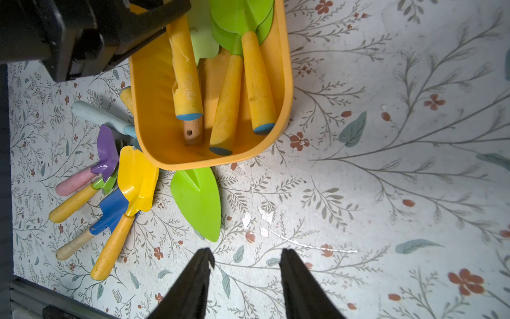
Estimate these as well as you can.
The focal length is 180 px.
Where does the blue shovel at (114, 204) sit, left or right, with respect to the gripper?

left

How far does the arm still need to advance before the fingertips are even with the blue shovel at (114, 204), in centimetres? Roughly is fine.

about 17cm

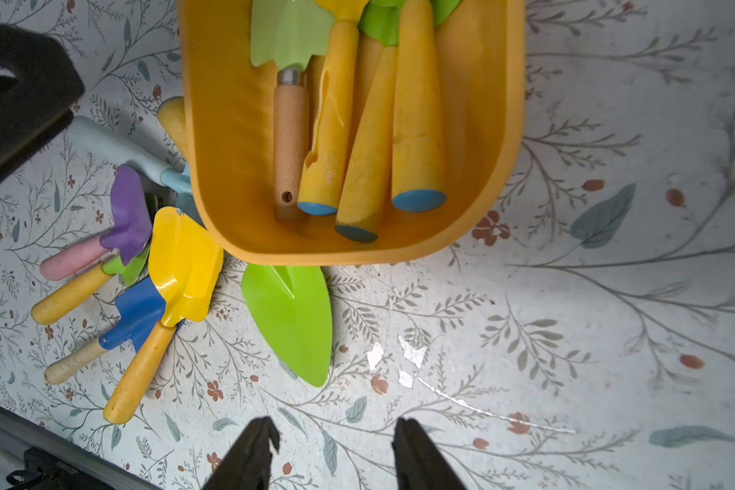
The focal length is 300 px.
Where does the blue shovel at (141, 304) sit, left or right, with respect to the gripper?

left

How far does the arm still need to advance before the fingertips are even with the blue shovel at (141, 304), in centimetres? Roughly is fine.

about 19cm

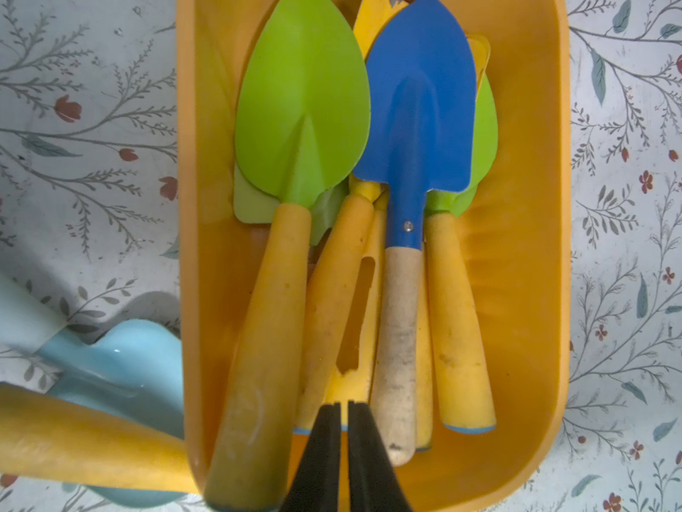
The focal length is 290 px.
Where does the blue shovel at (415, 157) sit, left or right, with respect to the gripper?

right

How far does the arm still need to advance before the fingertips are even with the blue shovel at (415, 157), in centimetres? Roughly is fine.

about 8cm

